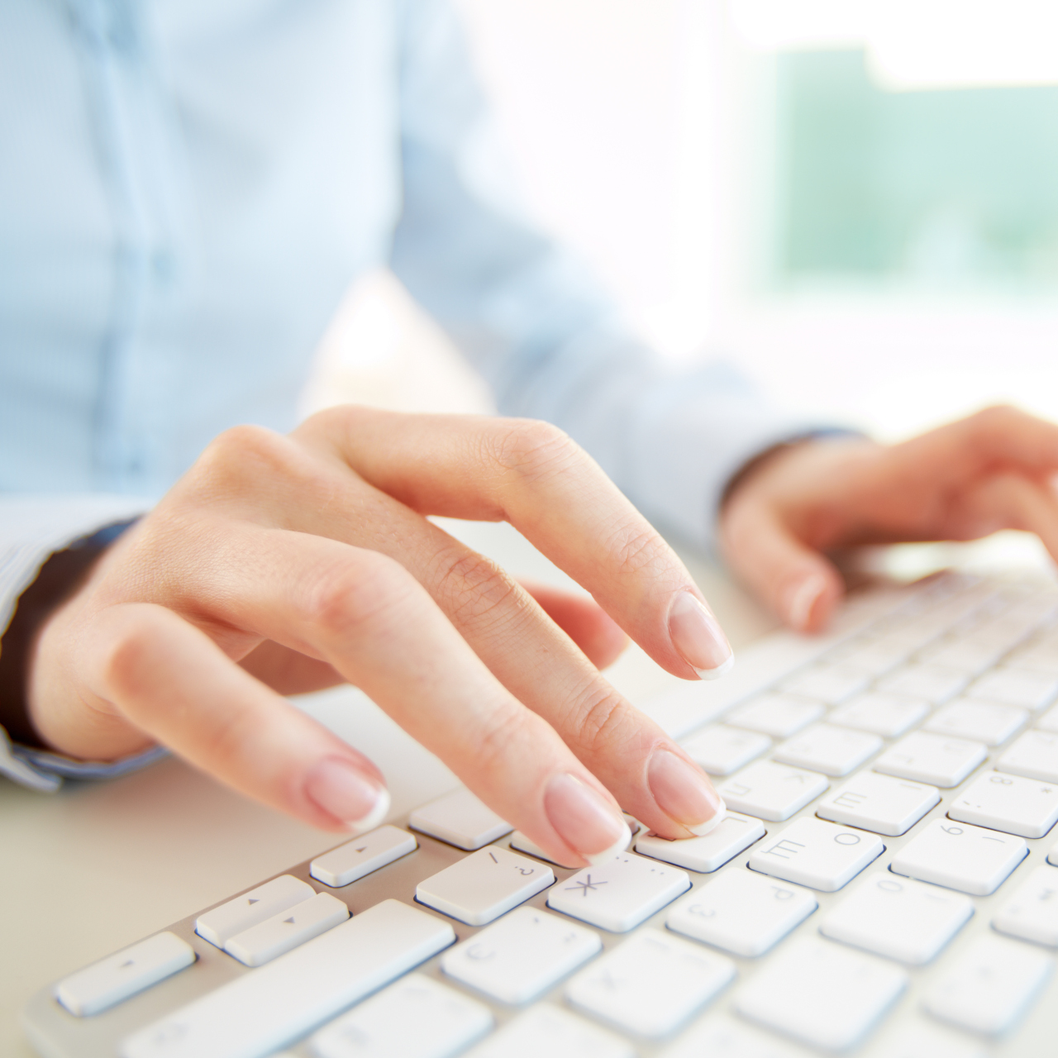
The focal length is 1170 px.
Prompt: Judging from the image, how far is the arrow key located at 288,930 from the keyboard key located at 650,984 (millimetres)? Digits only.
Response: 44

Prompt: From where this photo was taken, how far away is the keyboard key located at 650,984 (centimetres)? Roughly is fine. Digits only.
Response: 12

